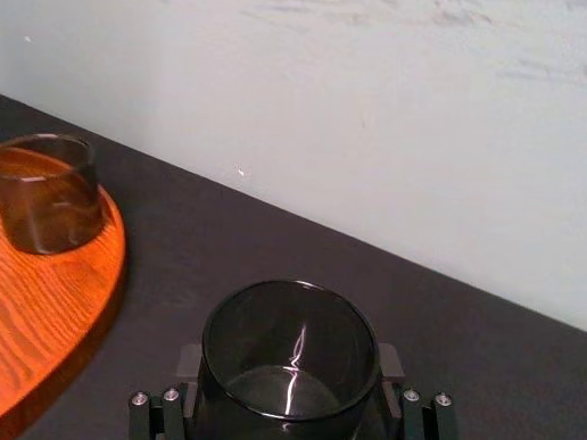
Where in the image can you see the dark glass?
(291, 338)

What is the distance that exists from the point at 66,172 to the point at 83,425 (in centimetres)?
15.4

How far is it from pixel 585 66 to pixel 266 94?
211 millimetres

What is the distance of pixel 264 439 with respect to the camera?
0.488 feet

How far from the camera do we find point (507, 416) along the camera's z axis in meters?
0.238

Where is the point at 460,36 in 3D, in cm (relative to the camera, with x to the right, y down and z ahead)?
(10.0, -11.1, 27.5)

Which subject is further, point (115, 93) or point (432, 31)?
point (115, 93)

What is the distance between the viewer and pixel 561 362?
27.6 cm

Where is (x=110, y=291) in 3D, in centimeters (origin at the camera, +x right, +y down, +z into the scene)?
(-10.8, 4.3, 26.0)

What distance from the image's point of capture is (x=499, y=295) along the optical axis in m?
0.330

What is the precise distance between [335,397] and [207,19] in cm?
30.1

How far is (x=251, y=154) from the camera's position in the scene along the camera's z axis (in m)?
0.391

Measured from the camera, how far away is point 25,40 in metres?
0.484

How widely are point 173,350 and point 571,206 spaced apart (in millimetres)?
255

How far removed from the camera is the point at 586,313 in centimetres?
30.5

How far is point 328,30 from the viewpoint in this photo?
312mm

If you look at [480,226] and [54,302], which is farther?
[480,226]

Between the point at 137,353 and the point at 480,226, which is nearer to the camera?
the point at 137,353
